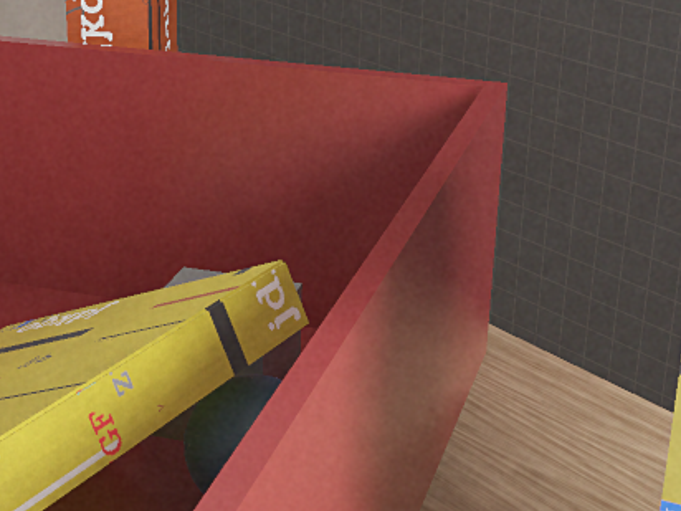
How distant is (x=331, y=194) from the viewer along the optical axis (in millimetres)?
607

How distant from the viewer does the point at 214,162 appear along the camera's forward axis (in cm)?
61.6

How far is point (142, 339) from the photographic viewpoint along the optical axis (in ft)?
1.395

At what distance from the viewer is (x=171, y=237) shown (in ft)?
2.084

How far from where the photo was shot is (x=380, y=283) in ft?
1.280

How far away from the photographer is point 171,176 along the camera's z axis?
624mm

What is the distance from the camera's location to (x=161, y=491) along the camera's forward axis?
504mm
